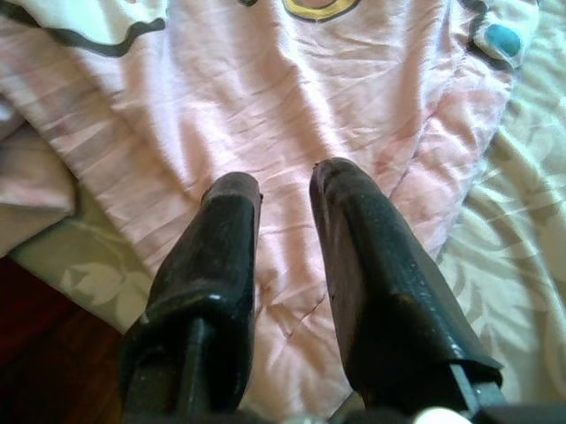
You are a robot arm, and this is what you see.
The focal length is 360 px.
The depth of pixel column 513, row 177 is 237 mm.
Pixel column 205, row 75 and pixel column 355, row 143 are 119 mm apart.
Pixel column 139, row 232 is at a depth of 227 mm.
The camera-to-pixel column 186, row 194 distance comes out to 225 mm.
